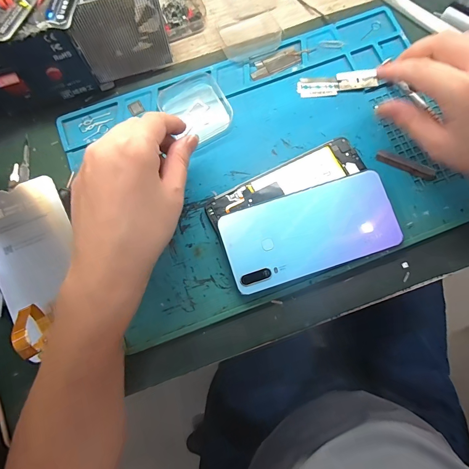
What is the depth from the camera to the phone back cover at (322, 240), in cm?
27.1
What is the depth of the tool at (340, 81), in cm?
31.2
